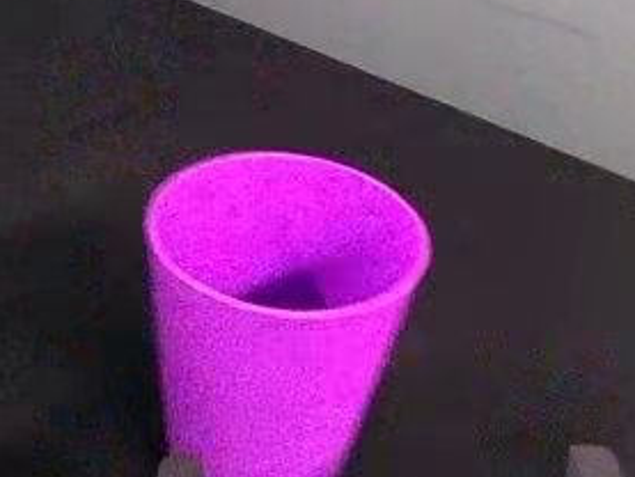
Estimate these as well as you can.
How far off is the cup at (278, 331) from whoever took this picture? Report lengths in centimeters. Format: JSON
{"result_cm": 19.5}
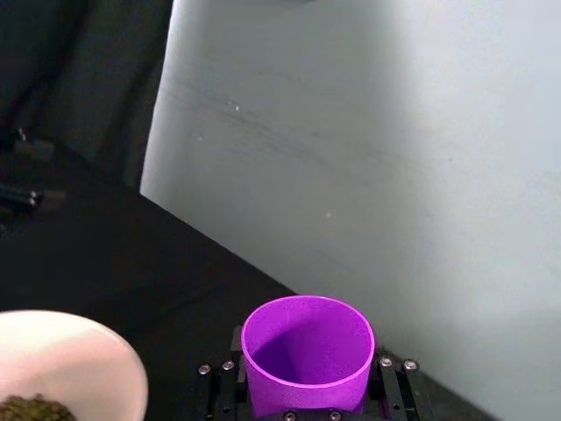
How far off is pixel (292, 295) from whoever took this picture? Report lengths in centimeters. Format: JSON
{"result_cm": 50.0}
